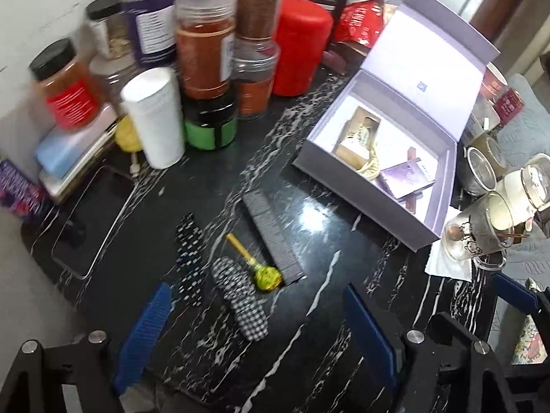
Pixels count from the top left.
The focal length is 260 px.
Q1. Which way should I slide the picture under the crop box to centre the phone, left or right? Answer in JSON.
A1. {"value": "right"}

Q2. Which way should the white tube slide to get farther from the centre of the photo, right or left? Answer in JSON.
A2. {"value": "left"}

